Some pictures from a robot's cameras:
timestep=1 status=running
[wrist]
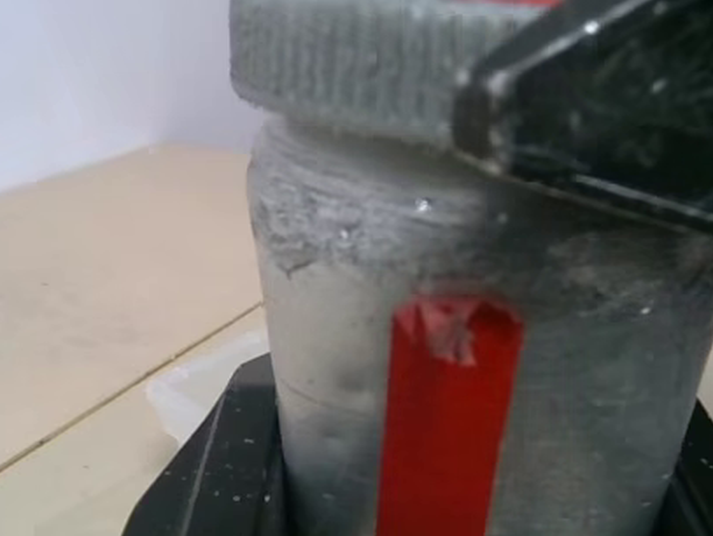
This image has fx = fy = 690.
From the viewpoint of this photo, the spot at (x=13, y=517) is 236mm away.
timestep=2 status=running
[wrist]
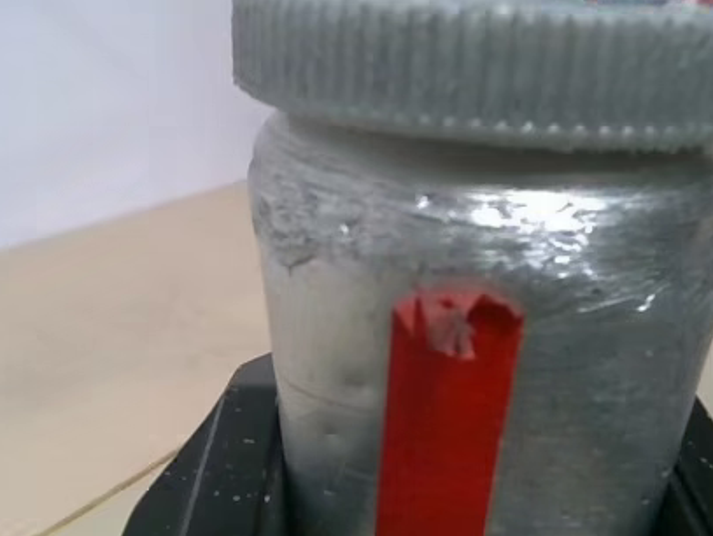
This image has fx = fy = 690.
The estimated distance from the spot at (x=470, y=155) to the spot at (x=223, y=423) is 38mm.
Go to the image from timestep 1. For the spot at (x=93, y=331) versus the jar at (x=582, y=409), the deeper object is the spot at (x=93, y=331).
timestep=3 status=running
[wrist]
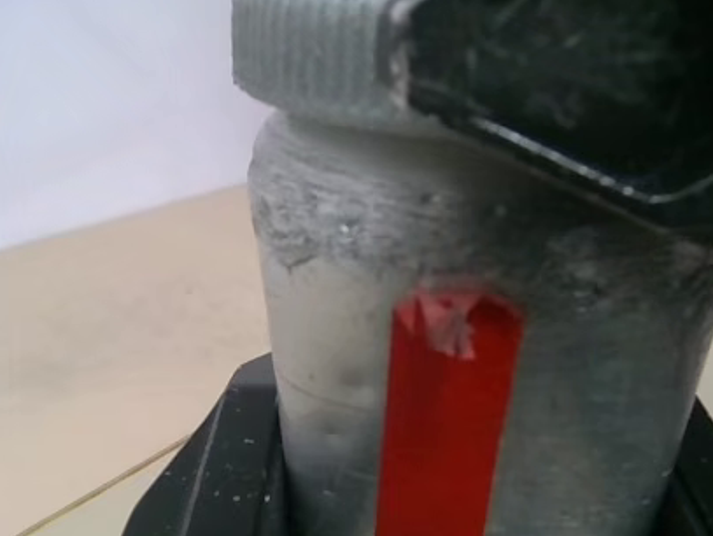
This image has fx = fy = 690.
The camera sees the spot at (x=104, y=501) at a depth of 258mm.
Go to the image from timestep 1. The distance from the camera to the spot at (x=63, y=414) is 294mm.
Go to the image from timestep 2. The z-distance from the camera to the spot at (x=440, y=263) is 55mm.
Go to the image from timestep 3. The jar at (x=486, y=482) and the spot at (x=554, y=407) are 8mm apart.
